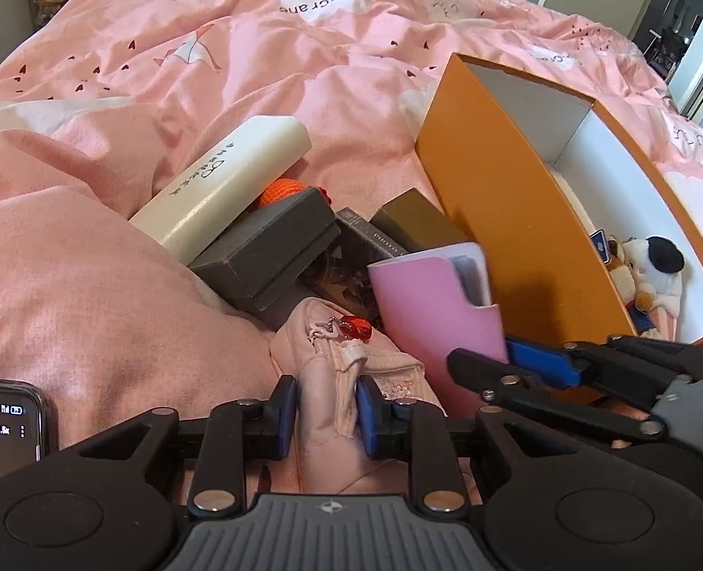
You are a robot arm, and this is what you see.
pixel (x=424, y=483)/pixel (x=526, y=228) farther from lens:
pixel (x=526, y=228)
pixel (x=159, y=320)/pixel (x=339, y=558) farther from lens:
pixel (x=159, y=320)
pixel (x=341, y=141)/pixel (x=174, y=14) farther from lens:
pixel (x=174, y=14)
